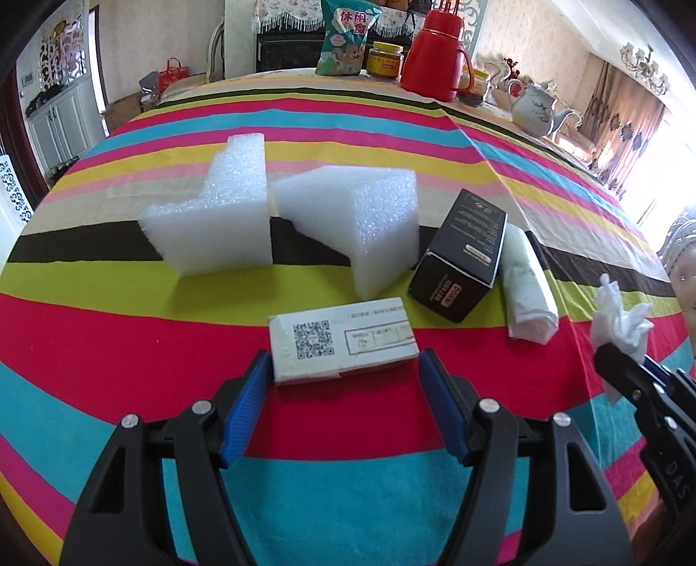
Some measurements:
What distance separates the spot at pixel (337,225) from the camera, in mm? Just the number.
134
Camera distance of the spot at pixel (321,80), in mm? Just the number.
458
is the spot at pixel (235,365) more distant from the lens than the spot at pixel (561,322)
(yes/no)
no
closer one? the spot at pixel (256,73) / the spot at pixel (312,353)
spot at pixel (312,353)
camera to the spot at pixel (258,402) distance pls
Answer in mm. Just the number.
95
